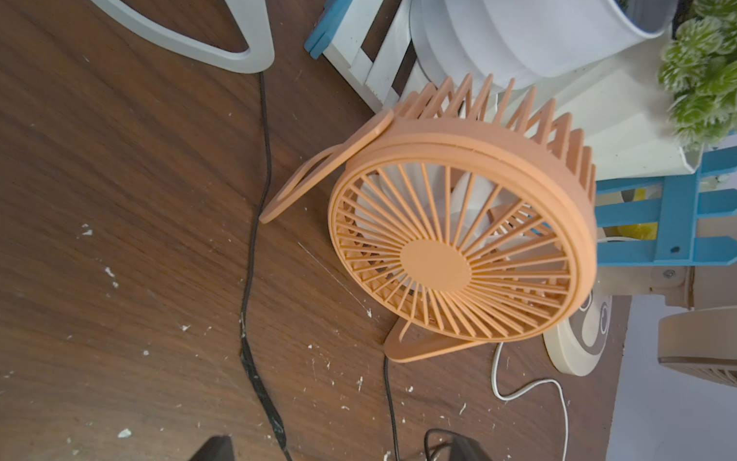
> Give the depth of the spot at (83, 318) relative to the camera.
~5.5 in
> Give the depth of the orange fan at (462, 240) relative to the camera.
~6.4 in
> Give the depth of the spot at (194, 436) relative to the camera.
~6.7 in
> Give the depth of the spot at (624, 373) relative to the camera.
~24.1 in
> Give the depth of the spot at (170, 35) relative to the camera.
~6.6 in
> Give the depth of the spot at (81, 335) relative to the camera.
~5.5 in
